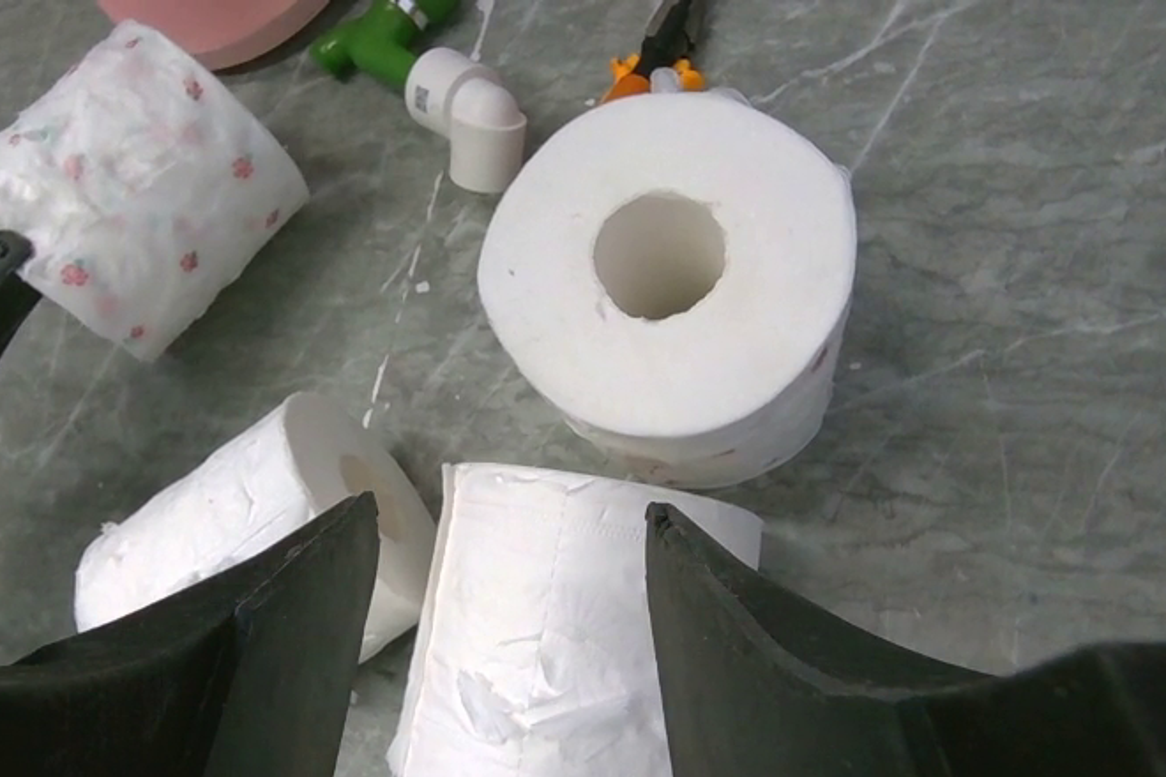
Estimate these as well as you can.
Where would you grab the rose-dotted paper towel roll @ 138,175, its right or left side, to pull it in toward the middle of the image?
A. left
B. right

B

Claim one: the plain embossed roll @ 668,251 sits left of the rose-dotted paper towel roll @ 138,175. Claim two: the plain embossed roll @ 668,251 sits right of the rose-dotted paper towel roll @ 138,175. Which claim is true, the second claim or the first claim?
A. the first claim
B. the second claim

B

